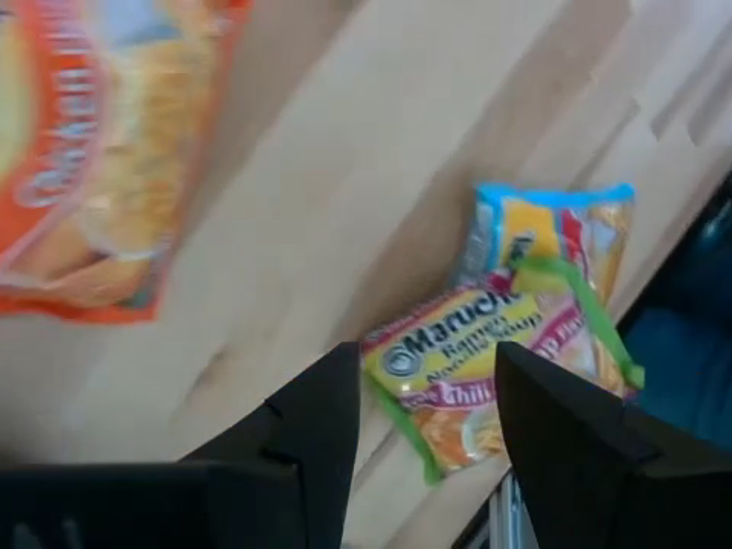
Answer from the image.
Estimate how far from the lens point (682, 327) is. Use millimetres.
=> 406 mm
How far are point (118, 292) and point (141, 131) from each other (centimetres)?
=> 6.3 cm
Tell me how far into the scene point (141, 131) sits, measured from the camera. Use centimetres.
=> 16.7 cm
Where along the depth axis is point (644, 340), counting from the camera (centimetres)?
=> 41.6 cm
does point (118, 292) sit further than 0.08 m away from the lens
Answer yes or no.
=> yes
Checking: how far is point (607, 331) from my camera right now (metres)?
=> 0.274 m
